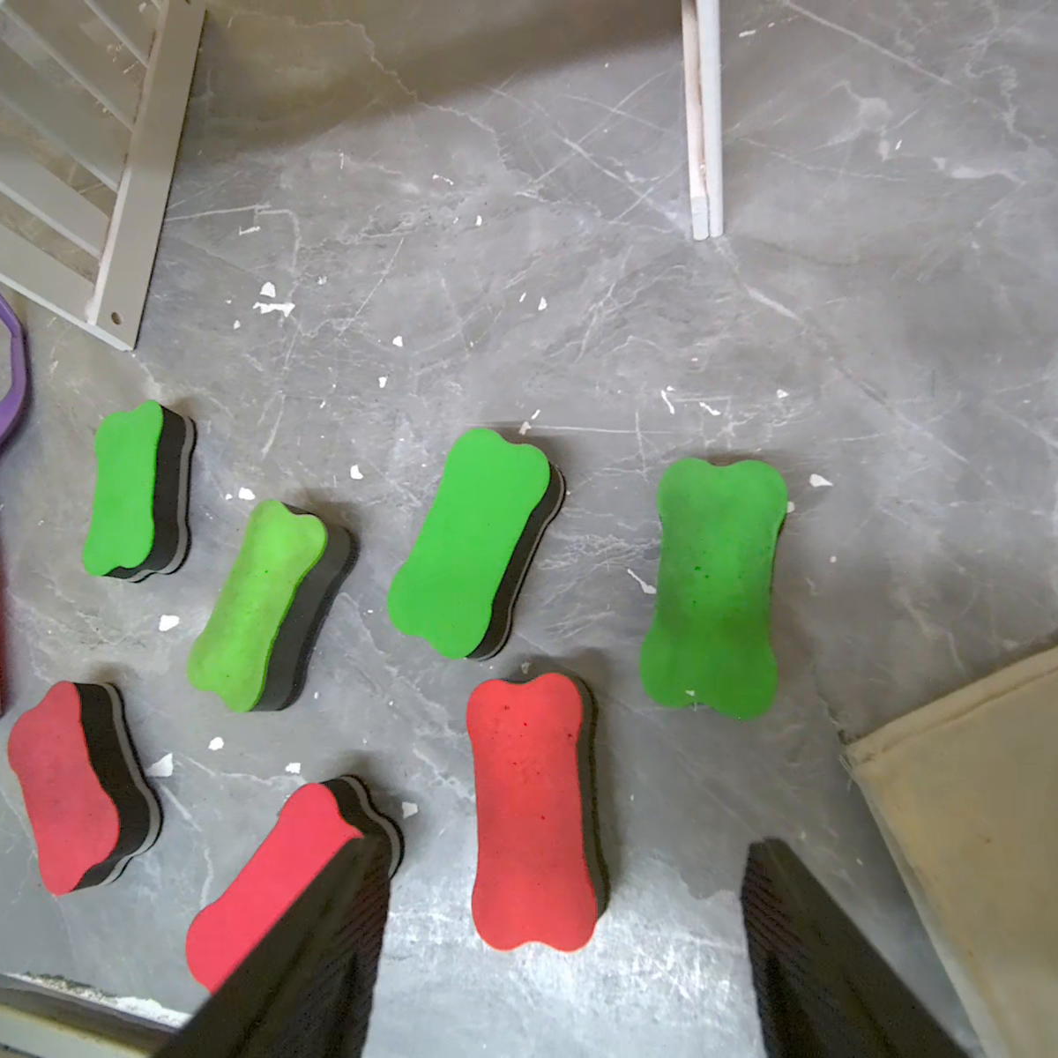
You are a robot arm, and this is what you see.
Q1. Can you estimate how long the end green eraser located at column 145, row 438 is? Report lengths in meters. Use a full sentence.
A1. The longest measurement of the end green eraser located at column 145, row 438 is around 0.074 meters.

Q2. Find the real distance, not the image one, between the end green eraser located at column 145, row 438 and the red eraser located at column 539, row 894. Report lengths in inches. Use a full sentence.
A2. The direct distance between the end green eraser located at column 145, row 438 and the red eraser located at column 539, row 894 works out to 9.4 inches.

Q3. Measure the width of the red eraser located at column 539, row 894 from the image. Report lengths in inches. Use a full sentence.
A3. The red eraser located at column 539, row 894 is roughly 1.4 inches across.

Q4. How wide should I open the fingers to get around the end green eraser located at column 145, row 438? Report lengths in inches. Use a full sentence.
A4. The estimated width of the end green eraser located at column 145, row 438 is 1.6 inches.

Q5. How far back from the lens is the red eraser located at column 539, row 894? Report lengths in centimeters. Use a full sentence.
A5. The red eraser located at column 539, row 894 sits 17.1 centimeters from the camera.

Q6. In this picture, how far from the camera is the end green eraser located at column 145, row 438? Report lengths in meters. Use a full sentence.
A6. The distance from the camera to the end green eraser located at column 145, row 438 is 0.259 meters.

